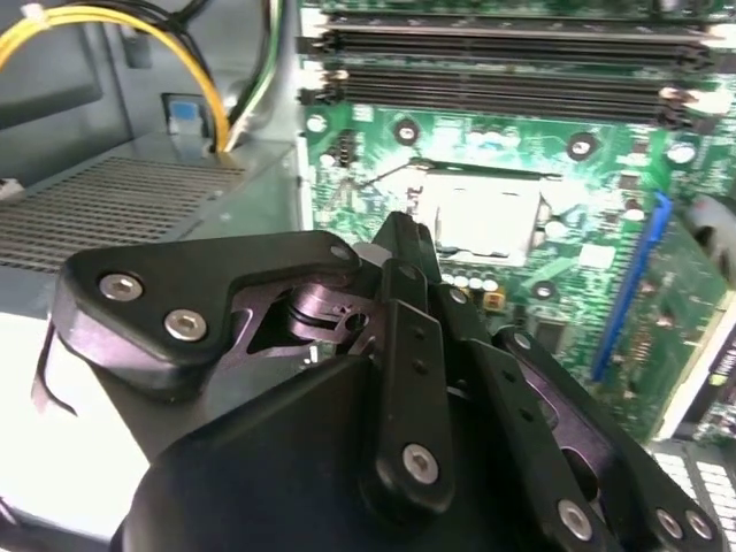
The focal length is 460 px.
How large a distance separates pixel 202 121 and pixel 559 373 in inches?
8.48

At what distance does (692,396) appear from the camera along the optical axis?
163mm

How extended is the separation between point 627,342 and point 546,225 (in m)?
0.066

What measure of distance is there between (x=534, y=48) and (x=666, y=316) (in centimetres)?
11.6

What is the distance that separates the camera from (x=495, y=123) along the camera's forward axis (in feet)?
0.651

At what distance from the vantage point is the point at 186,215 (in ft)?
0.546

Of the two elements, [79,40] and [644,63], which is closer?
[644,63]

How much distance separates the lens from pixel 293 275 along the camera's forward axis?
99 millimetres

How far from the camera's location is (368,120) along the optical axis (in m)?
0.211

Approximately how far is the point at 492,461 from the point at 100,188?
0.603ft

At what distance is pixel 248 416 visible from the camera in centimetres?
6.7

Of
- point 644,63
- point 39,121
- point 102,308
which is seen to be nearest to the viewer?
point 102,308

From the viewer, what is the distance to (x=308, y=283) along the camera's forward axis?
0.106 metres

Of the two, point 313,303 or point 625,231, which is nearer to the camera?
point 313,303

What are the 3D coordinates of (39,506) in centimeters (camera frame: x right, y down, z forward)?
(-13.0, 9.2, 17.8)

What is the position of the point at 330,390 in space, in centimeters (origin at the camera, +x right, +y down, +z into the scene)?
(-0.6, 2.0, 7.9)

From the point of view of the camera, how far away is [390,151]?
216 millimetres

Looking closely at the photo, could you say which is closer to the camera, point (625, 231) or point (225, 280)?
point (225, 280)

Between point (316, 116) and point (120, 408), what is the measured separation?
177 mm

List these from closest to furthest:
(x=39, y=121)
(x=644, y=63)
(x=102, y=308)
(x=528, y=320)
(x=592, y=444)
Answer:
1. (x=102, y=308)
2. (x=592, y=444)
3. (x=644, y=63)
4. (x=39, y=121)
5. (x=528, y=320)

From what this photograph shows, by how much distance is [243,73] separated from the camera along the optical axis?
0.223 metres

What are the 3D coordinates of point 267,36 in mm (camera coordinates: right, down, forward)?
(-43, -103, 196)

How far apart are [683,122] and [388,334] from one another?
0.497ft
